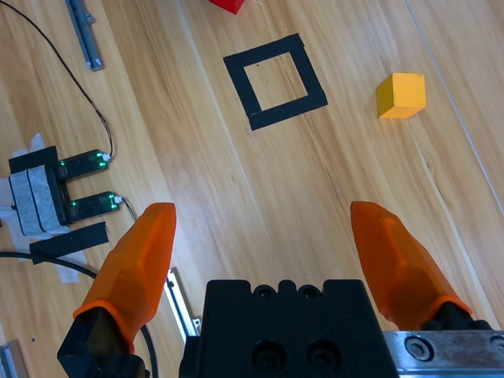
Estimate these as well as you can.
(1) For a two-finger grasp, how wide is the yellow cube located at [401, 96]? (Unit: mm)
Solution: 57mm.
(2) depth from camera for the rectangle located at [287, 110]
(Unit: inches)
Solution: 15.1in.
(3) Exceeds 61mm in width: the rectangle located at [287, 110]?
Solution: Yes.
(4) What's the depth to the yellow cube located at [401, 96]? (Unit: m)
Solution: 0.350m.
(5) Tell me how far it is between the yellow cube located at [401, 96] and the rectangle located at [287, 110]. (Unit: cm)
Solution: 13.1cm.
